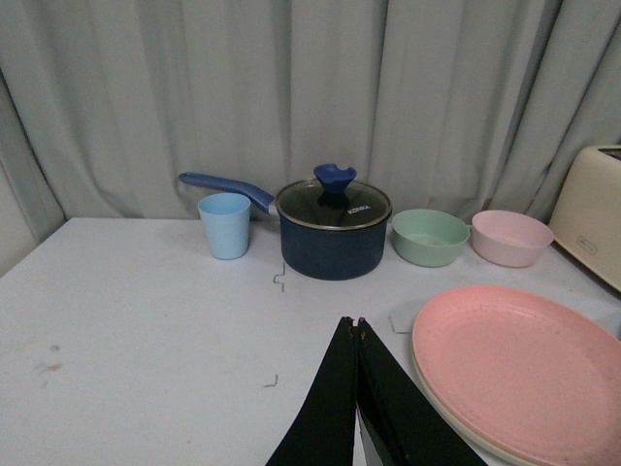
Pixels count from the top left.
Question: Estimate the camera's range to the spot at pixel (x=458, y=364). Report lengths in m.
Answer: Around 0.413 meters.

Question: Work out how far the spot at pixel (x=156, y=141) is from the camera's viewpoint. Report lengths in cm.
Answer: Around 59.9 centimeters.

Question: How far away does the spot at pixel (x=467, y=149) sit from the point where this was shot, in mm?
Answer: Around 618 millimeters.

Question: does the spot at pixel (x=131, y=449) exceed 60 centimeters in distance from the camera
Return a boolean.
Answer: False

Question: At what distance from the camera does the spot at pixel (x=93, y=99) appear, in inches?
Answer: Around 22.4 inches.

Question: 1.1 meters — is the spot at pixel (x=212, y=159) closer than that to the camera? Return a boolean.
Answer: True

